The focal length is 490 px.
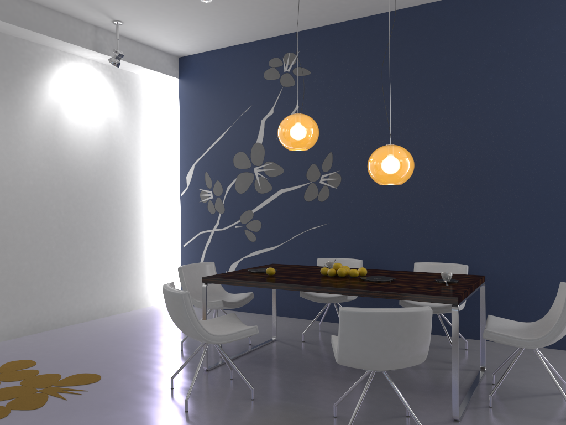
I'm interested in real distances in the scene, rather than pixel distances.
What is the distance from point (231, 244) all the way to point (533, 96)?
388cm

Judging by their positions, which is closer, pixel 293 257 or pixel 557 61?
pixel 557 61

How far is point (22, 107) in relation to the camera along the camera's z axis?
5.27 m

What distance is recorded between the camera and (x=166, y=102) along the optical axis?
7.15 meters

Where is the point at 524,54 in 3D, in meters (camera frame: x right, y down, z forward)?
(2.33, -1.52, 4.72)

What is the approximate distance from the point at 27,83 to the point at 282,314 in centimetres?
392

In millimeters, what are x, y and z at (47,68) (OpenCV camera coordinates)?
(-2656, -1622, 5523)

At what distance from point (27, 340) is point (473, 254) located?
470cm

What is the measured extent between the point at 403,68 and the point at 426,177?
3.98ft

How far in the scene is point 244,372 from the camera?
404cm

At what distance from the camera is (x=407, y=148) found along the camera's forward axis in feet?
17.4

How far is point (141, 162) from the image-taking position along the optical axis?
265 inches

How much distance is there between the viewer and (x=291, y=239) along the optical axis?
6.04m

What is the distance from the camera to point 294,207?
6.02 metres

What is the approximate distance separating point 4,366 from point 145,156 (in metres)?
3.33

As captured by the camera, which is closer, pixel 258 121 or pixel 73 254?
pixel 73 254

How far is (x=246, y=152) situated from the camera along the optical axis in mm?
6369

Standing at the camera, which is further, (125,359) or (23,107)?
(23,107)

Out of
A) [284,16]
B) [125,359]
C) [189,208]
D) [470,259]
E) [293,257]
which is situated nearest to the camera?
[125,359]

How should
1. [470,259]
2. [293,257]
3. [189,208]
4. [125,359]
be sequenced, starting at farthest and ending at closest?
[189,208] > [293,257] > [470,259] > [125,359]

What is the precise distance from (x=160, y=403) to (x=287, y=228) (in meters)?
3.03

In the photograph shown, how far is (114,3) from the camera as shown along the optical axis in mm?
5097

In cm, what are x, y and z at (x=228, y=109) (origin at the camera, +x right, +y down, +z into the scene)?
(-73, -137, 651)
